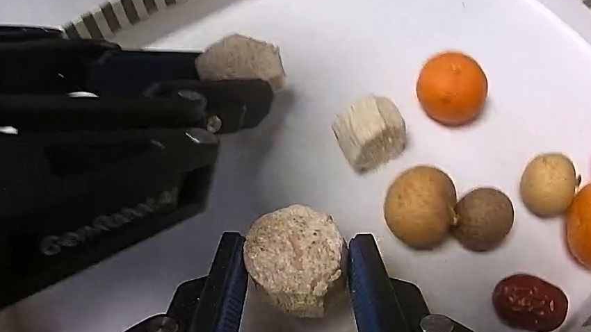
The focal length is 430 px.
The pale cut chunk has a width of 2.6 centimetres.
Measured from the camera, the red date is 11.8 centimetres away.
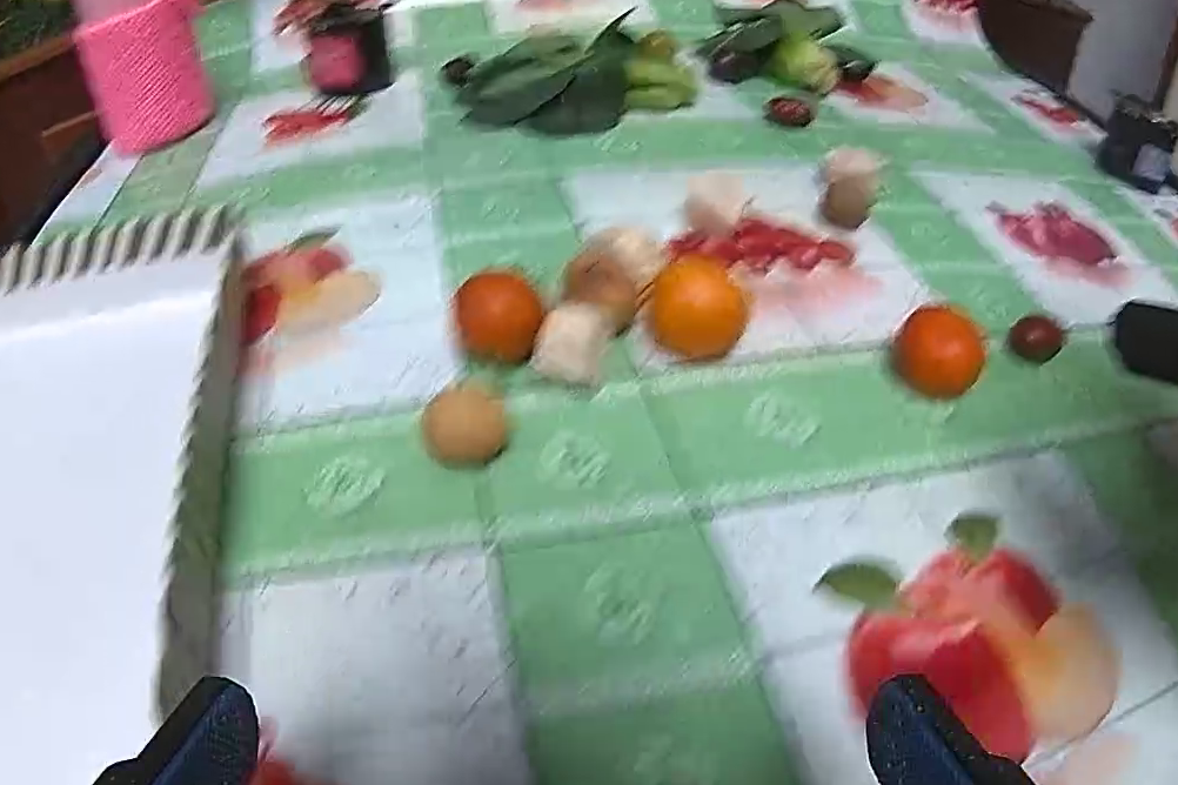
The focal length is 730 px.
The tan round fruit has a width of 2.5 centimetres.
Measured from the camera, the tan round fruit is 19.6 centimetres away.
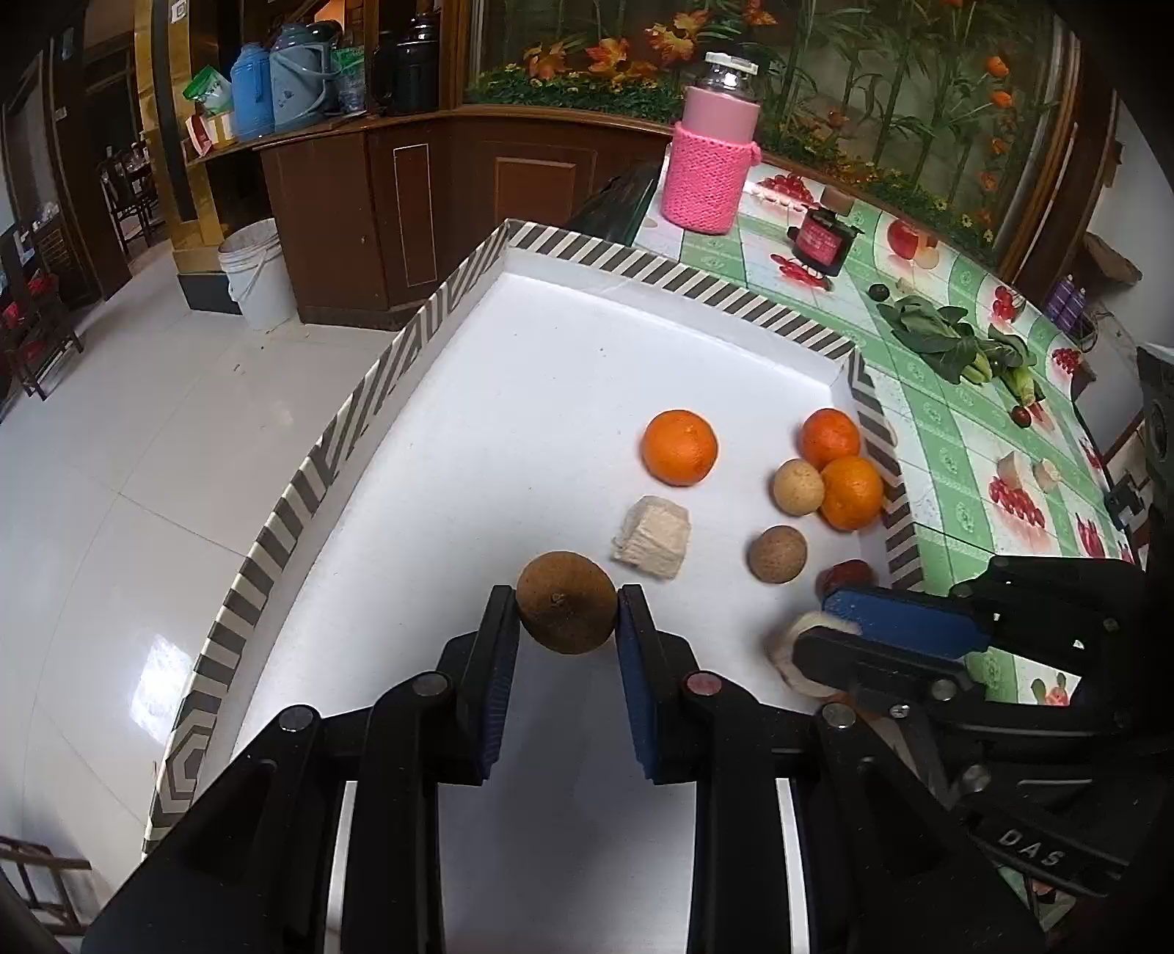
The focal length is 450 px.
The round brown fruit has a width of 2.5 centimetres.
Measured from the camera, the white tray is 21.6 centimetres away.
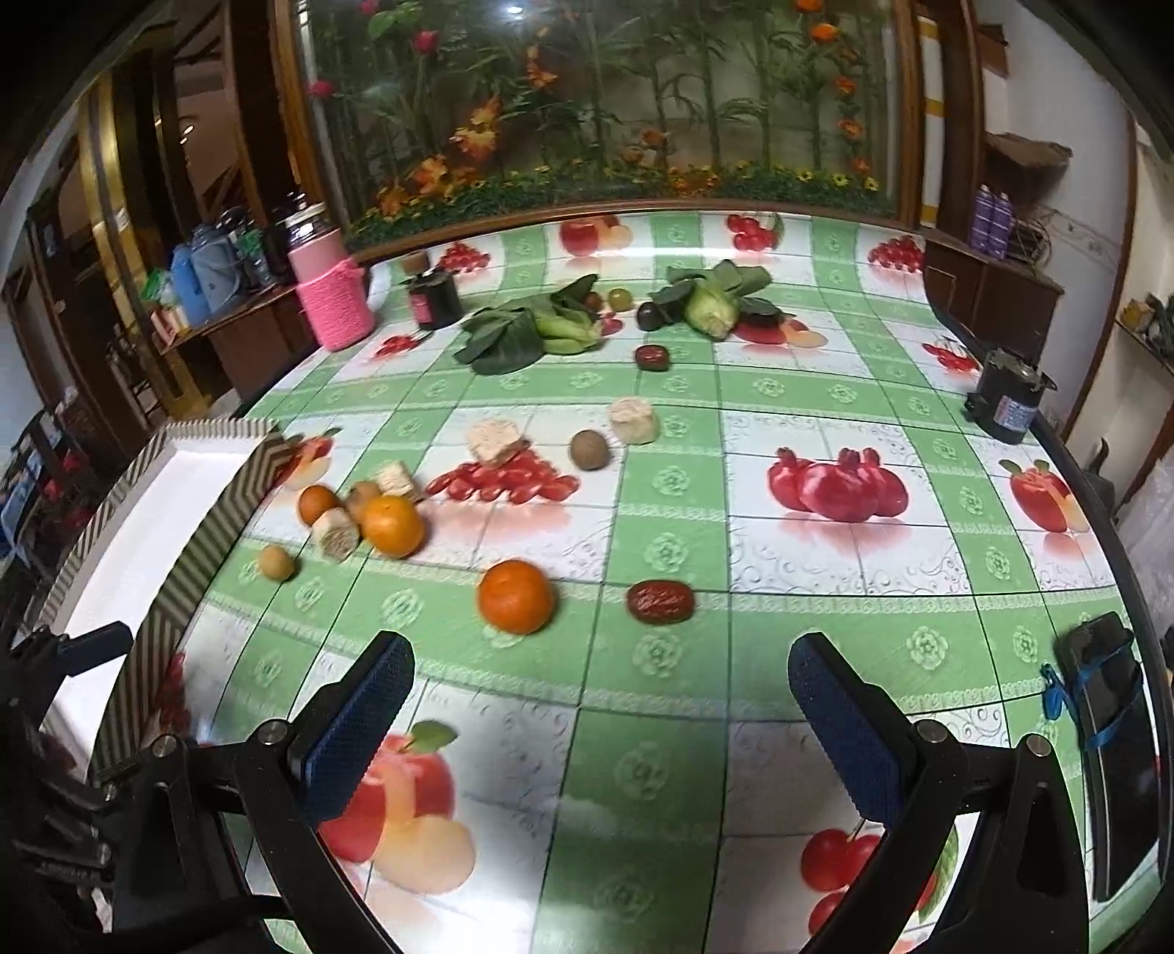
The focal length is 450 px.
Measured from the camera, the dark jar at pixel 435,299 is 42.8 centimetres away.
